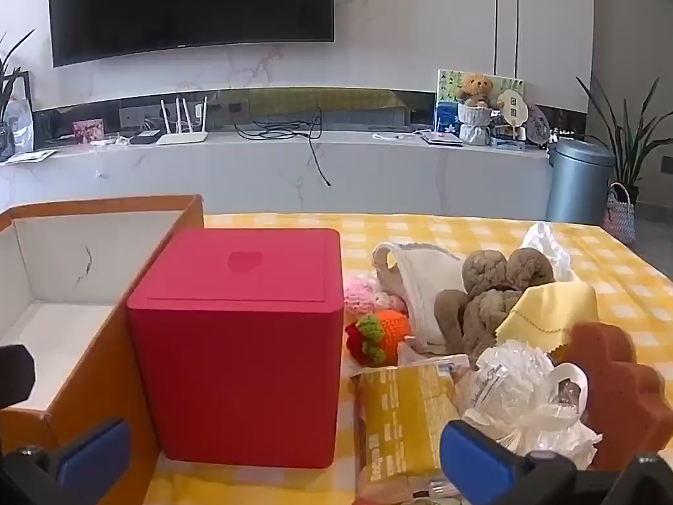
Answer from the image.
If one sentence says the brown plush is not left of centre and another says the brown plush is not right of centre, which sentence is wrong, the second or the first?

the second

Where would you grab the brown plush, its left or right side, to pull it out toward the nearest side edge of the image?

right

